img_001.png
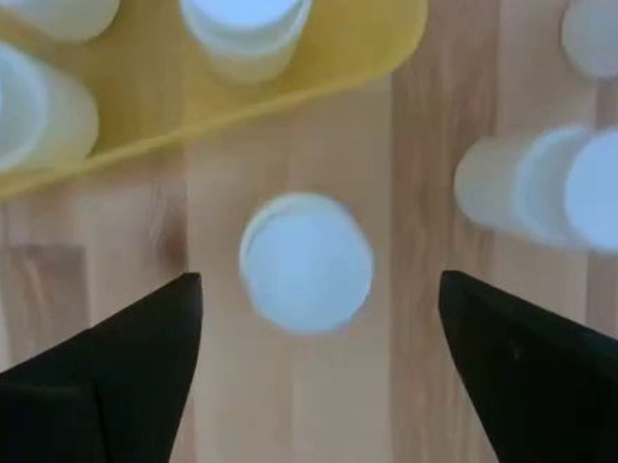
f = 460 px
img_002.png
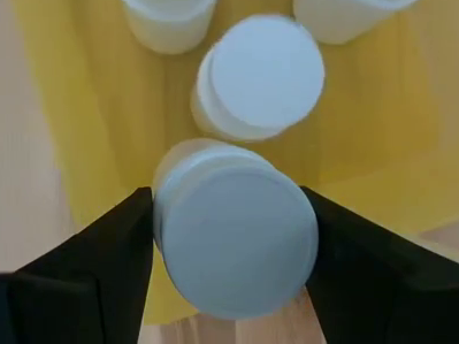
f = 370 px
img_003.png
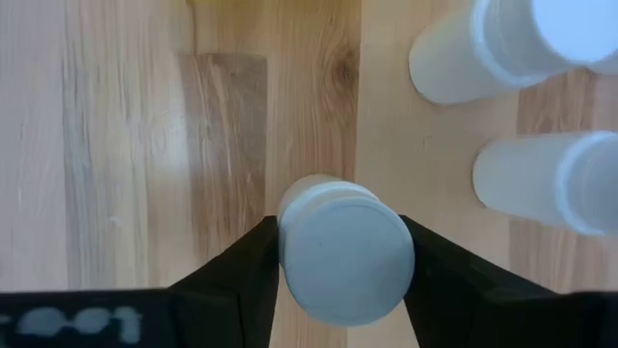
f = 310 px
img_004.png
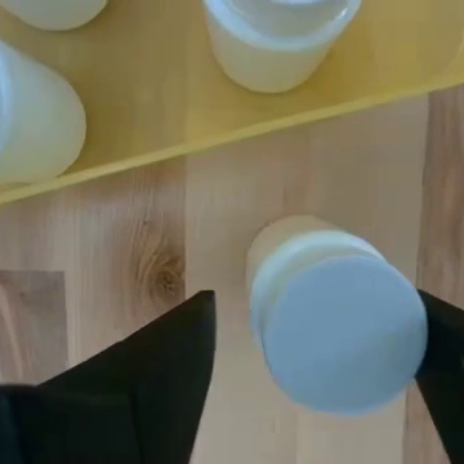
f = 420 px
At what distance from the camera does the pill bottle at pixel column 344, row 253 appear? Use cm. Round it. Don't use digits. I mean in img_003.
eight centimetres
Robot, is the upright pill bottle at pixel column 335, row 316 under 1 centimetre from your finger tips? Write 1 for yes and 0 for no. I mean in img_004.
0
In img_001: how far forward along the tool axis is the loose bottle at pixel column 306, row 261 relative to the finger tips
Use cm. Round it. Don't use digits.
two centimetres
